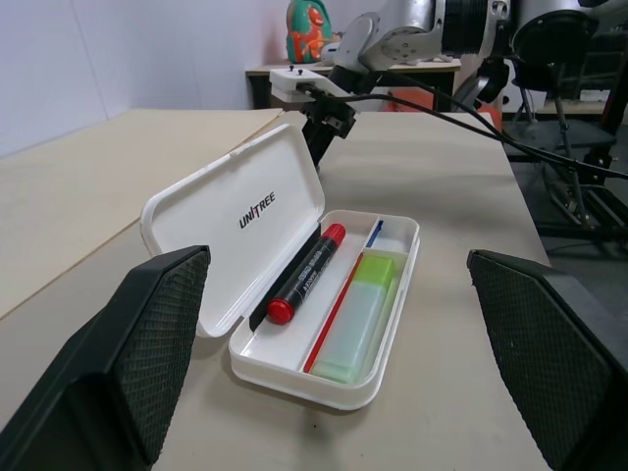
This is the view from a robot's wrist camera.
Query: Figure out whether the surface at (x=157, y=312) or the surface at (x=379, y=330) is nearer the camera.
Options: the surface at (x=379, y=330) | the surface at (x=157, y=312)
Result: the surface at (x=157, y=312)
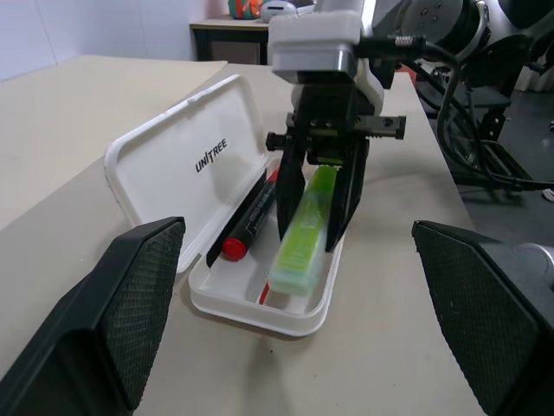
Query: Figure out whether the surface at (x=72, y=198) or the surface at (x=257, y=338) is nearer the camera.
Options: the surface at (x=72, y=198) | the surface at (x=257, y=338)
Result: the surface at (x=257, y=338)
